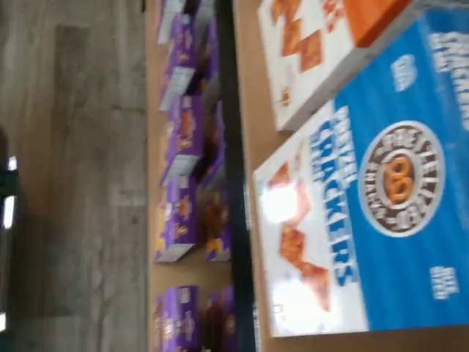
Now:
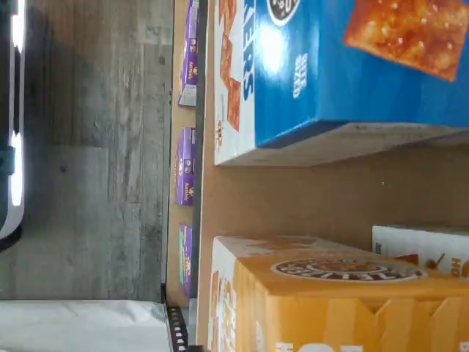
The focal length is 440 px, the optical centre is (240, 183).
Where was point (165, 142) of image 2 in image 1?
[140, 302]
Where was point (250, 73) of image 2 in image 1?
[347, 265]
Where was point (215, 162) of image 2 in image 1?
[276, 334]
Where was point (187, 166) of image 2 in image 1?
[177, 327]
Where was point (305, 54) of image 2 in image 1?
[451, 268]
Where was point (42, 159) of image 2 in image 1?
[8, 335]
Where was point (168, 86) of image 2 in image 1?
[142, 244]
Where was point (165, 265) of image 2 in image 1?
out of view
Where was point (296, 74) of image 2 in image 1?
[435, 280]
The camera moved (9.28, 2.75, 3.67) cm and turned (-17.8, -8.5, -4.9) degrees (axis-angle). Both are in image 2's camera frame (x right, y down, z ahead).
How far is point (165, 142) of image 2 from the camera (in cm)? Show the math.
Match in image 1: (140, 302)
Lens distortion: small
Without the rotation = (140, 302) rotated by (17.8, 8.5, 4.9) degrees = (206, 156)
Parallax in x = 206 - 165 = 41 px
Pixels from centre = 206 - 240 = -34 px
Depth = (focal length * move right - pixels from centre * move ahead) / parallax = (440 * 9.28 - (-34) * 3.67) / 41 = (4083.2 - (-124.78)) / 41 = 4207.98 / 41 = 102.6 cm
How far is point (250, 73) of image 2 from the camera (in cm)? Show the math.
Match in image 1: (347, 265)
Lens distortion: small
Without the rotation = (347, 265) rotated by (17.8, 8.5, 4.9) degrees = (416, 140)
Parallax in x = 416 - 250 = 166 px
Pixels from centre = 416 - 240 = 176 px
Depth = (focal length * move right - pixels from centre * move ahead) / parallax = (440 * 9.28 - 176 * 3.67) / 166 = (4083.2 - 645.92) / 166 = 3437.28 / 166 = 20.7 cm
